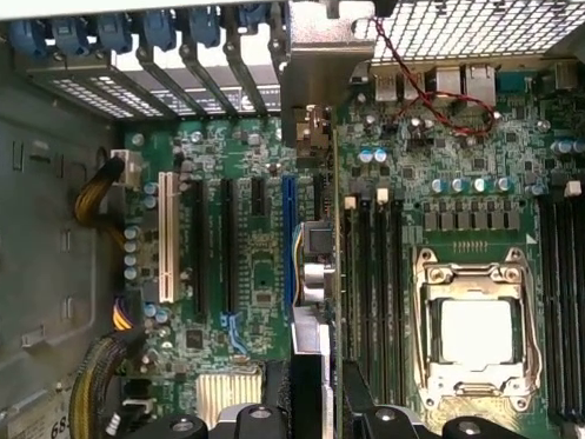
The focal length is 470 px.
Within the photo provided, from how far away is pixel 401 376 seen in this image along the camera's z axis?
30.4cm

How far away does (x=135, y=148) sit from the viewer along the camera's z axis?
0.319m

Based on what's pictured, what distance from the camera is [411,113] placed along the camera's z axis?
30.6 cm

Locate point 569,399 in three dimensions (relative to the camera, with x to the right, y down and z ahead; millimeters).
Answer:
(172, 112, 295)

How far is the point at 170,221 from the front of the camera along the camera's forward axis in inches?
11.86

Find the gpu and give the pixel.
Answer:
(316,266)

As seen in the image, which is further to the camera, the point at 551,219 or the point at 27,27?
the point at 551,219

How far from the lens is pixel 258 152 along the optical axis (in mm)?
314

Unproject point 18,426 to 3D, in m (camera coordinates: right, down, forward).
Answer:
(-0.131, 0.099, 0.218)

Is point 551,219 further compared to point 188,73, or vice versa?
point 551,219

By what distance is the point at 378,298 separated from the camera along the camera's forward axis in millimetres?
305

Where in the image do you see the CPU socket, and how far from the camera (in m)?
(477, 332), 0.297 m

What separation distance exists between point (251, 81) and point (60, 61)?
0.304ft

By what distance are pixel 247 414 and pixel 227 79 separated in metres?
0.184

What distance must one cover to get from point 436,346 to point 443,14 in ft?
0.650

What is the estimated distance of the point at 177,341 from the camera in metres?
0.315

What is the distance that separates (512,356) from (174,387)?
0.220m

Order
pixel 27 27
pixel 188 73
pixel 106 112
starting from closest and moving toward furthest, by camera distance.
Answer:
pixel 27 27 < pixel 188 73 < pixel 106 112

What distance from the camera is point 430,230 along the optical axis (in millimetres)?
302
